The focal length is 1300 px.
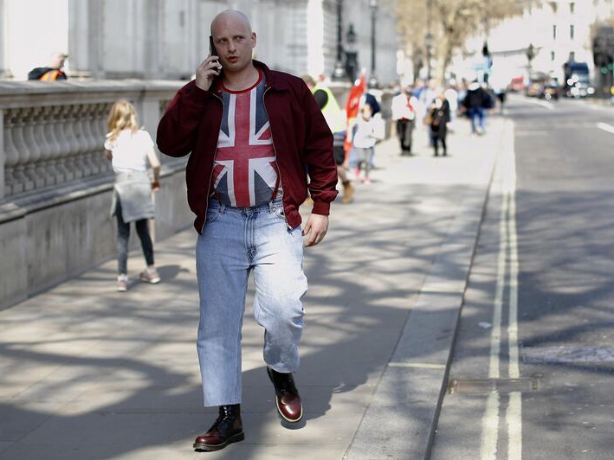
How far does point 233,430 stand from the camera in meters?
6.14

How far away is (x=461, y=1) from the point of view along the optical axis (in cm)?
7090

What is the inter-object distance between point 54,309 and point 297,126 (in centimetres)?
451

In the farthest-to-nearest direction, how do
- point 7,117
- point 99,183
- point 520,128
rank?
1. point 520,128
2. point 99,183
3. point 7,117

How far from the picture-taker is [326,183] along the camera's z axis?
20.1 feet

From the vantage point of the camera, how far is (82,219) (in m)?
11.7

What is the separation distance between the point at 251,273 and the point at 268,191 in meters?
5.94

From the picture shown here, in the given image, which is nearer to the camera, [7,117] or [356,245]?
[7,117]

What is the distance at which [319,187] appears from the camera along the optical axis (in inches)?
241

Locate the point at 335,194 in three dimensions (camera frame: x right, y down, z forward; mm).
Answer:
(137, -168, 6205)

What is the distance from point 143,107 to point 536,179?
456 inches

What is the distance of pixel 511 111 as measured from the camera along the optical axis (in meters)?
72.3

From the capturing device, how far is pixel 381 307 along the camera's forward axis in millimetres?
10225

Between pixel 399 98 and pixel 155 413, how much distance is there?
80.2 feet

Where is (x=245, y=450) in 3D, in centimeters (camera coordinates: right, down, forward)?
(-29, 103, 608)

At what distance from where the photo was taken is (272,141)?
5.93m

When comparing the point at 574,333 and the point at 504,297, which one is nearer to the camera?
the point at 574,333

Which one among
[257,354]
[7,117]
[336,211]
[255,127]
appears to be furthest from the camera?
[336,211]

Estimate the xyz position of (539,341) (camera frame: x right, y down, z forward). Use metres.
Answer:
(1.66, 0.80, 9.24)

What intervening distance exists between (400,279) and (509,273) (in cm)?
145

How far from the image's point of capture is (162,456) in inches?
235

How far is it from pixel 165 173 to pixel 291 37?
37.6 m
